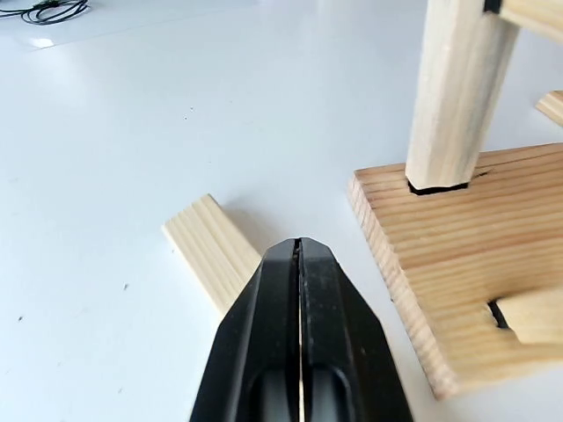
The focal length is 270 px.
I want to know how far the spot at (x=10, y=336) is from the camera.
Around 13.4 cm.

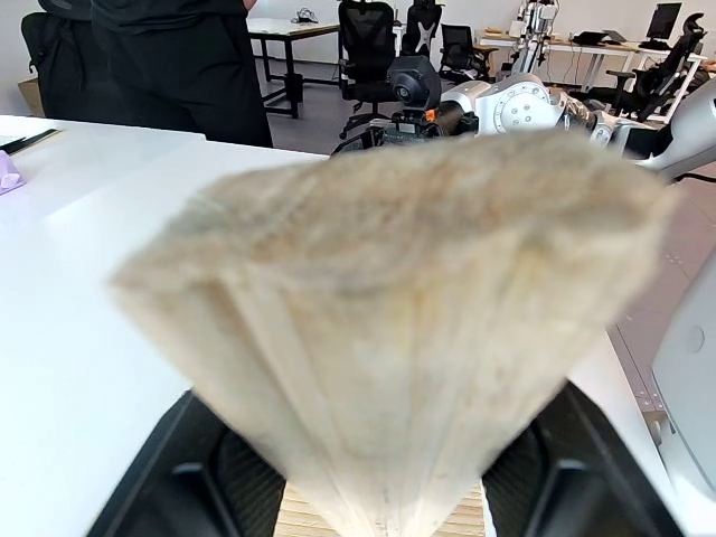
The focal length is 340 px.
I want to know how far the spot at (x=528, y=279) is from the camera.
Around 5.2 cm.

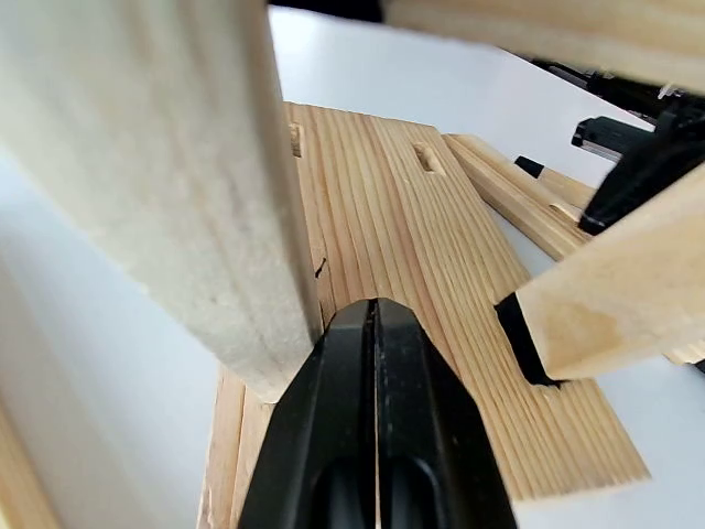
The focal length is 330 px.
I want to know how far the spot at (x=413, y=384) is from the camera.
Around 6.1 cm.

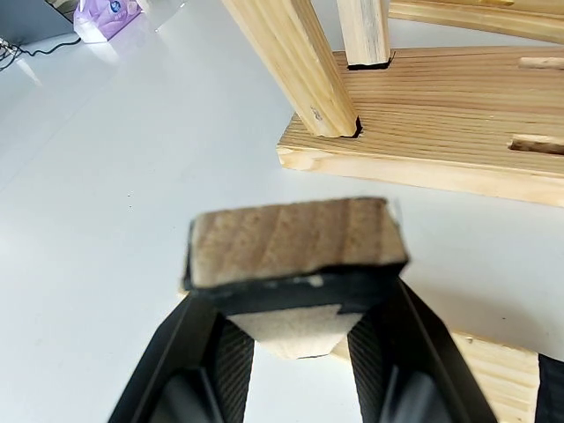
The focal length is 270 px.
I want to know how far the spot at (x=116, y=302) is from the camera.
Around 21.9 cm.

